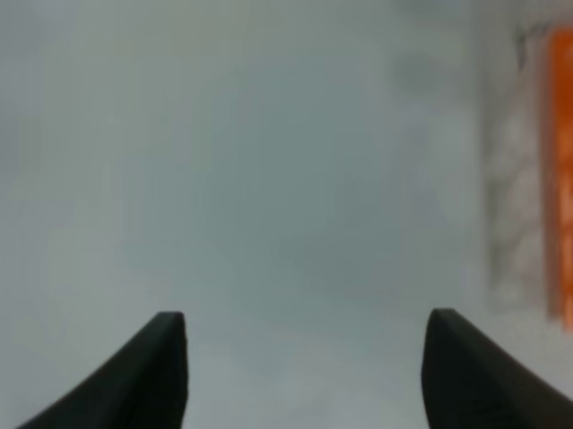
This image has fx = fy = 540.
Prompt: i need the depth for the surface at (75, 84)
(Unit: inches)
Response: roughly 10.6 in

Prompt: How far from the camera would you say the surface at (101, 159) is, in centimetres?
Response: roughly 27.7 cm

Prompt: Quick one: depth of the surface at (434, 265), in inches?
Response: roughly 11.9 in

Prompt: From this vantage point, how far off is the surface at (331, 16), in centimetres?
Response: roughly 27.3 cm

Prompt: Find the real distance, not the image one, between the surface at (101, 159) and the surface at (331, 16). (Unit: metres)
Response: roughly 0.136 m

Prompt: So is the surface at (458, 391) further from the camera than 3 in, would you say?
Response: yes

